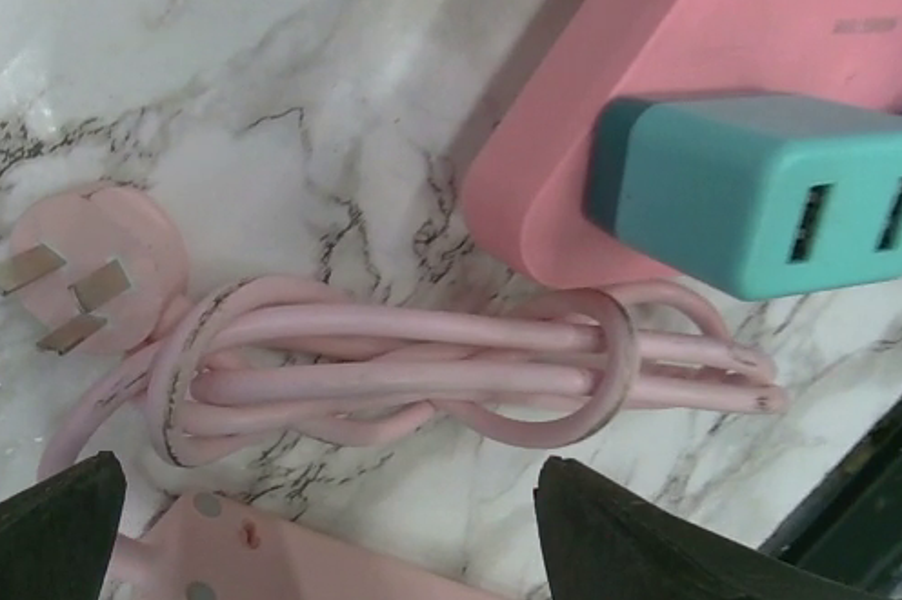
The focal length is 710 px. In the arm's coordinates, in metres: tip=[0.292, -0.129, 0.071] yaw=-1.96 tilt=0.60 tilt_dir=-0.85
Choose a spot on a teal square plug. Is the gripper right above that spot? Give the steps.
Teal square plug: pixel (771, 195)
Going straight down, the gripper lands at: (306, 429)
Offset right in the picture ≈ 0.057 m
Offset up in the picture ≈ 0.059 m
Picture right, in the arm's axes = (cos(yaw), sin(yaw)) = (cos(-1.96), sin(-1.96)) = (-0.379, -0.925)
Picture up, in the arm's axes = (-sin(yaw), cos(yaw)) = (0.925, -0.379)
Move = offset right * picture right + offset up * picture up = 0.057 * (-0.379, -0.925) + 0.059 * (0.925, -0.379) = (0.033, -0.075) m
Target = tip + move = (0.292, -0.129) + (0.033, -0.075) = (0.325, -0.204) m
Length of the move = sqrt(0.033^2 + (-0.075)^2) = 0.082 m
Lined up (within 0.02 m)? 0.082 >= 0.02, so no
